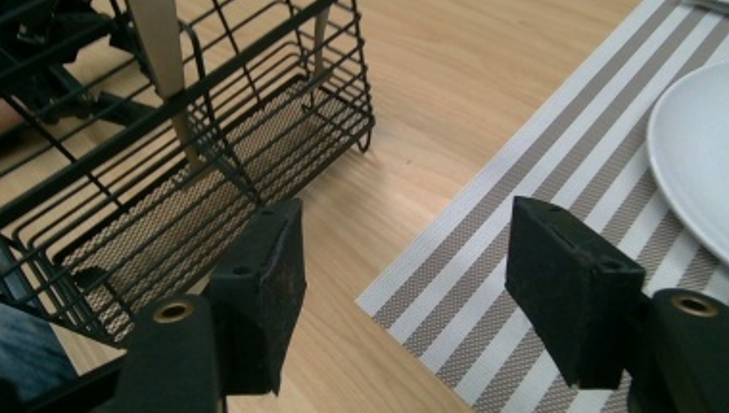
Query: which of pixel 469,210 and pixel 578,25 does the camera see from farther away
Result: Pixel 578,25
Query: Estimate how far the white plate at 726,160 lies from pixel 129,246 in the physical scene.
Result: 0.389 meters
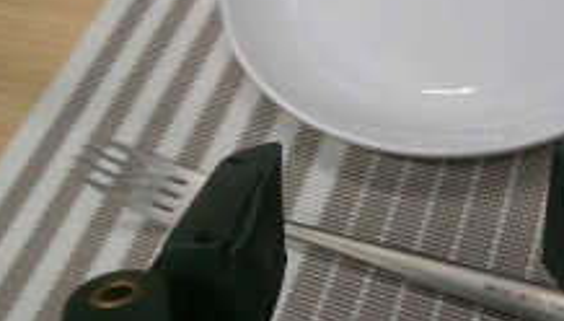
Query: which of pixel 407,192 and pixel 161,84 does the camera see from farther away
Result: Pixel 161,84
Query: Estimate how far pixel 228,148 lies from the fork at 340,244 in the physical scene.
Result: 0.065 meters
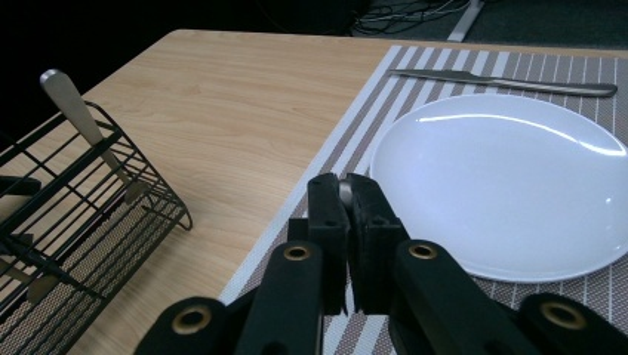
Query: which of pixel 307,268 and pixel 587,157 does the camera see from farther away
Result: Pixel 587,157
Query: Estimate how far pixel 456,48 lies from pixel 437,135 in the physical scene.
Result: 0.179 meters
